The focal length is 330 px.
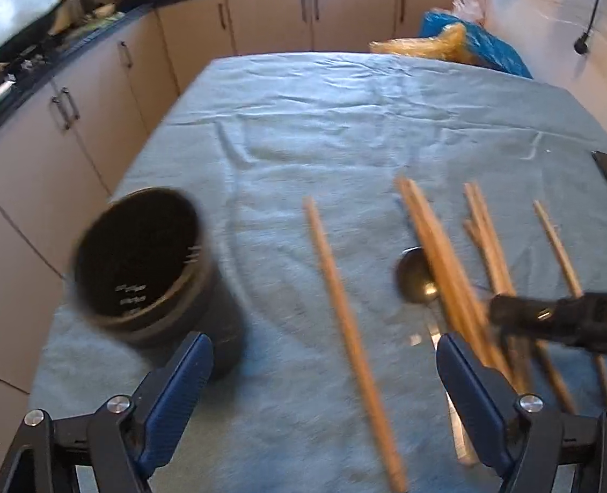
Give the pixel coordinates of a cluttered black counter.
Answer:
(6, 75)

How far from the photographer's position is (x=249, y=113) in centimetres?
39.0

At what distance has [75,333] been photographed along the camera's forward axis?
0.722 feet

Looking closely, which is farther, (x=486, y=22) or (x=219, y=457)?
(x=486, y=22)

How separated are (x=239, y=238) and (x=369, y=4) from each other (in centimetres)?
135.7

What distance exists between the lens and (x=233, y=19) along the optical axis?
1.21 meters

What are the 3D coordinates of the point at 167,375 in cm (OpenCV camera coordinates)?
(-4.0, 3.8, 8.5)

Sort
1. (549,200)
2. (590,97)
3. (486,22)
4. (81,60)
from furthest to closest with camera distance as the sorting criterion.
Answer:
(486,22) → (81,60) → (590,97) → (549,200)

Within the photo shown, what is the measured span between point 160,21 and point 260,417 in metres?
1.69

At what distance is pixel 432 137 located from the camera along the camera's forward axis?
0.34 m

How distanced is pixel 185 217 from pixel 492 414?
158 millimetres

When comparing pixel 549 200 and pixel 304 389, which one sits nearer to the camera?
pixel 304 389

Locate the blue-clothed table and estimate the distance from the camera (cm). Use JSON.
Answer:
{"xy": [328, 118], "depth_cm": 37.1}

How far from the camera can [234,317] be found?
0.623 feet

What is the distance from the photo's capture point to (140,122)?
1.25 metres

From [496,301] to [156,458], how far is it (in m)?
0.19

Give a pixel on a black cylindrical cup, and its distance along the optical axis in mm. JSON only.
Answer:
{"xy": [151, 268], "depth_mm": 185}

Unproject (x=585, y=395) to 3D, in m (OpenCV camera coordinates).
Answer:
(0.205, 0.112, 0.156)

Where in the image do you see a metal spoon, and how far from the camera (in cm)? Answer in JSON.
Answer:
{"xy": [417, 281], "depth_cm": 22.0}

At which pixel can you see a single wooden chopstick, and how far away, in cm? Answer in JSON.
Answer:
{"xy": [355, 343], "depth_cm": 20.4}

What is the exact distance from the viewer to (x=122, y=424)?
0.212ft

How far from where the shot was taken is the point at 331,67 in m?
0.47
